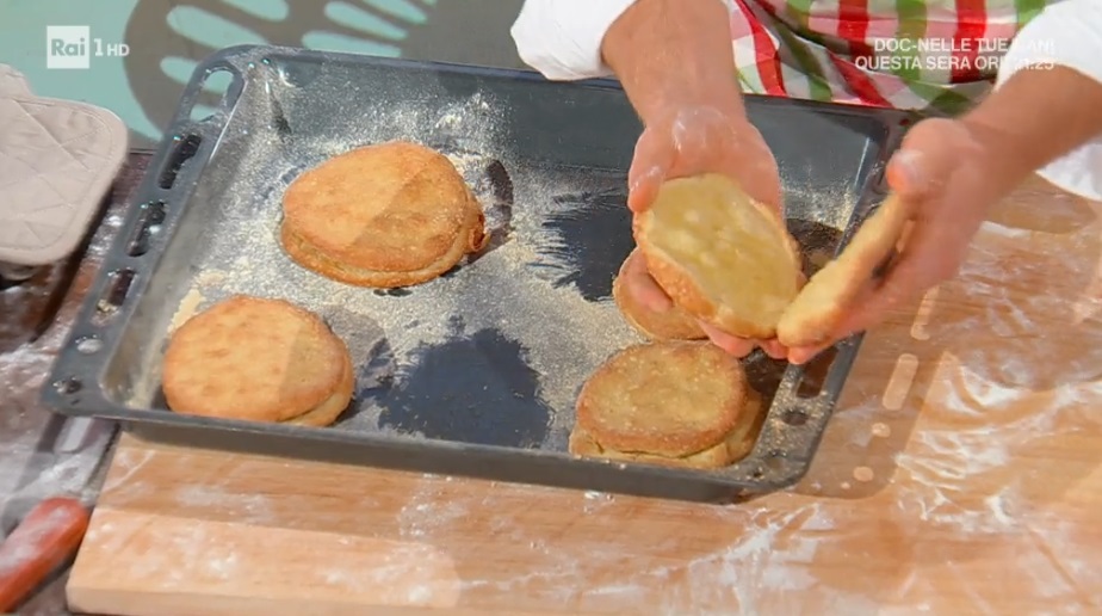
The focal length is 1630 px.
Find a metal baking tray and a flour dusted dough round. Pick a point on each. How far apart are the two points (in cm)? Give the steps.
Metal baking tray: at (466, 320), depth ≈ 92.7 cm
Flour dusted dough round: at (383, 217), depth ≈ 95.5 cm
Gap across the image ≈ 7.8 cm
Depth gap = 95.5 − 92.7 = 2.8 cm
Distance = √(gap across the image² + depth gap²) = √(7.8² + 2.8²) = 8.3 cm
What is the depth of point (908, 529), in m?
0.827
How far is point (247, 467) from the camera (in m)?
0.843
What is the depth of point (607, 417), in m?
0.849
